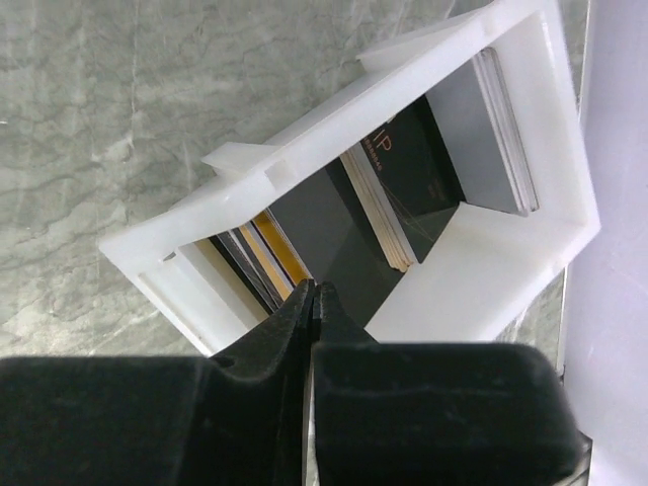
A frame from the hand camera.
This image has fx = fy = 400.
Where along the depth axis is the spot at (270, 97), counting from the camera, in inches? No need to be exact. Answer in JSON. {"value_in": 7}
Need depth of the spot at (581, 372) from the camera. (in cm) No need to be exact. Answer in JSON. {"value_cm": 40}
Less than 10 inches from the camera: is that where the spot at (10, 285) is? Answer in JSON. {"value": true}
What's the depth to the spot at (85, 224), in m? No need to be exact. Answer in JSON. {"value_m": 0.16}
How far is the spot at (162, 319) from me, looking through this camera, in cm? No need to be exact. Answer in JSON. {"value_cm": 18}
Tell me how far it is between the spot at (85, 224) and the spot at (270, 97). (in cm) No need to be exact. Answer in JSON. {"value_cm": 10}
